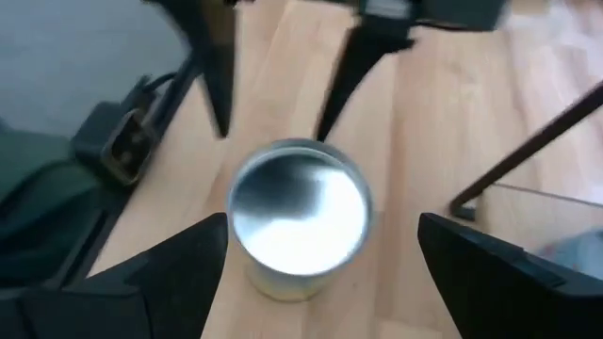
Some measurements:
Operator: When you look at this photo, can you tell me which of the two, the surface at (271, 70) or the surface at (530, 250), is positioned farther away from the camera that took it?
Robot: the surface at (271, 70)
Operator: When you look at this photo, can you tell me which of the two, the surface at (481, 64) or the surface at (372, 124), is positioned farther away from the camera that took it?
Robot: the surface at (481, 64)
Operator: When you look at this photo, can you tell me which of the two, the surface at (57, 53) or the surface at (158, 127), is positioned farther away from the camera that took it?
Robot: the surface at (57, 53)
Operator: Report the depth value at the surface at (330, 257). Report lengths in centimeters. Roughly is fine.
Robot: 14 cm
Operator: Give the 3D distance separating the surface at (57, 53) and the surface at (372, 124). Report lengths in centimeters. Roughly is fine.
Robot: 165 cm
